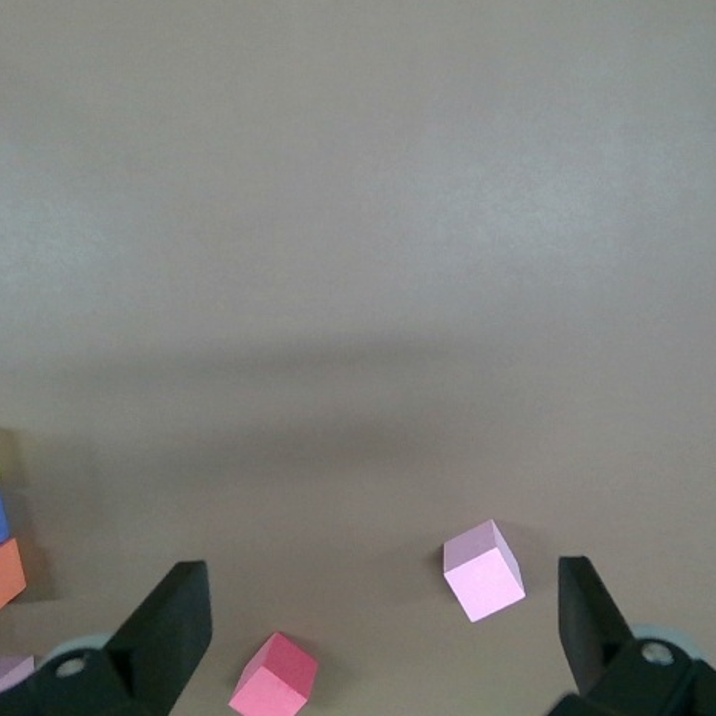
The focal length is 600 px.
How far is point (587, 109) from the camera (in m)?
0.567
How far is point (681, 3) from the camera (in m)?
0.551
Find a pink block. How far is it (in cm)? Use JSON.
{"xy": [480, 563], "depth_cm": 57.3}
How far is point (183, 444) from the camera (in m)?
0.627
